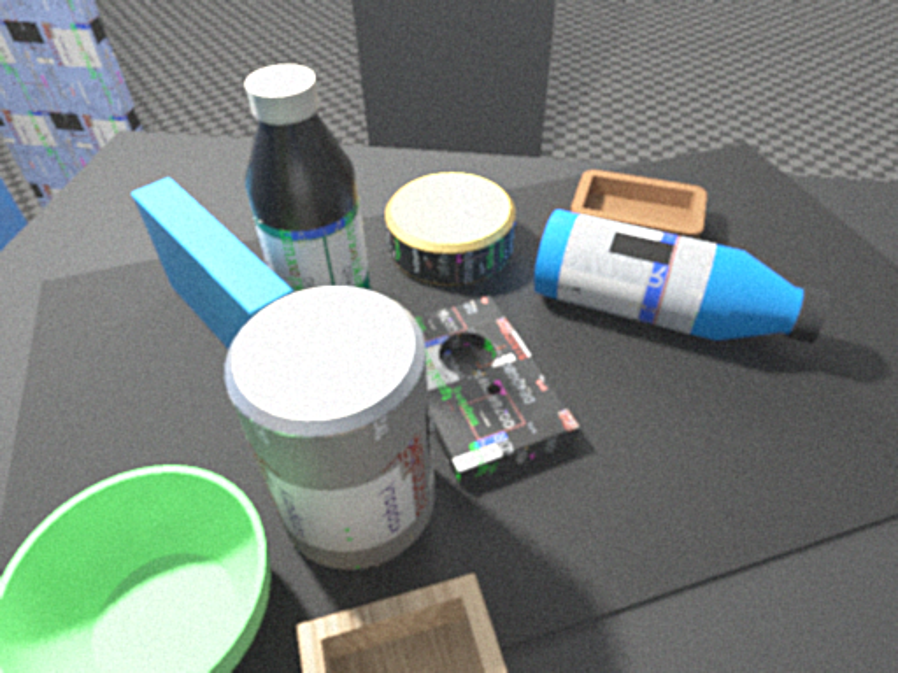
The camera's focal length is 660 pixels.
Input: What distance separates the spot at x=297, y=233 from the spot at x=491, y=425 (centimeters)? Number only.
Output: 13.5
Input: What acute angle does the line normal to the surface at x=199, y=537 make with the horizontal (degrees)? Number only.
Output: 46
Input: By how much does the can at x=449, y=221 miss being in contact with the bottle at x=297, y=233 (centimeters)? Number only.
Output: 3.6
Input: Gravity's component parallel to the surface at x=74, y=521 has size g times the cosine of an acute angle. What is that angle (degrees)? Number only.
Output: 5
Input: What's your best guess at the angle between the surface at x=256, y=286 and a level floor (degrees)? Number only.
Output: 0
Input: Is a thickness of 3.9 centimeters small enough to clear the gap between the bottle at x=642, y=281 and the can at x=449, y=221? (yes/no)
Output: no
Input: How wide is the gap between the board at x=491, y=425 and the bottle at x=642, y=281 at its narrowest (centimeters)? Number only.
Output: 2.6
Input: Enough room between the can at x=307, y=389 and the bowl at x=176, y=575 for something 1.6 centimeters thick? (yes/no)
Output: no
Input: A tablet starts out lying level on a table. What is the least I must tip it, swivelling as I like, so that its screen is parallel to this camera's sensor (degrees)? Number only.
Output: 44
